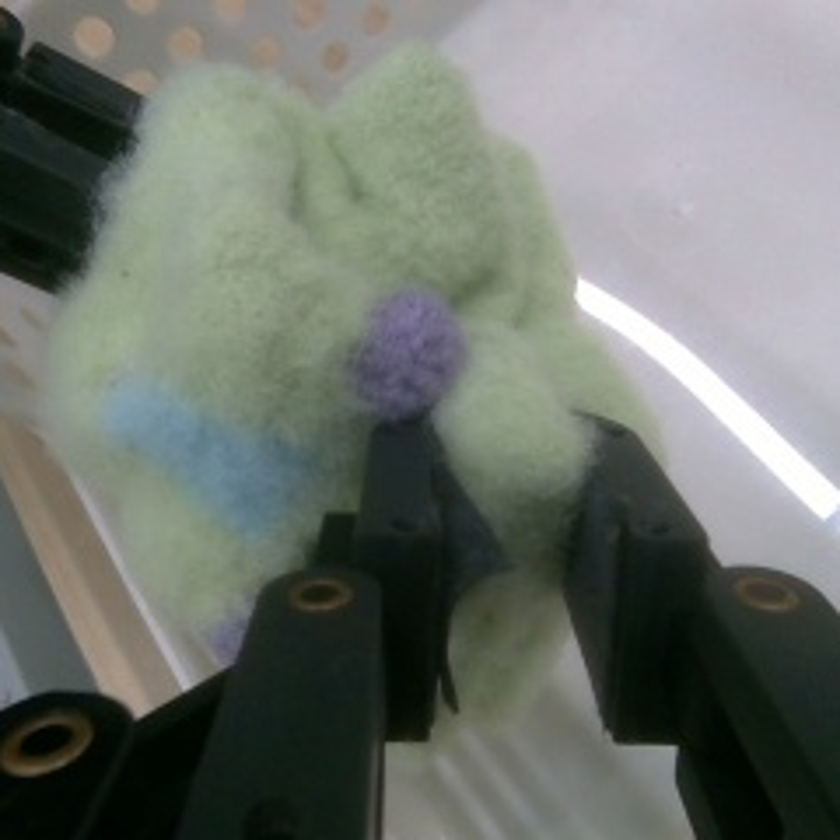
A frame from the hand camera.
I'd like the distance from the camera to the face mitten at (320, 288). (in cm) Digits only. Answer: 8.7
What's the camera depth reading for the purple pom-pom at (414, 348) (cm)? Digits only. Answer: 8.9
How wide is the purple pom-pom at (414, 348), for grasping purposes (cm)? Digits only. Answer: 1.3
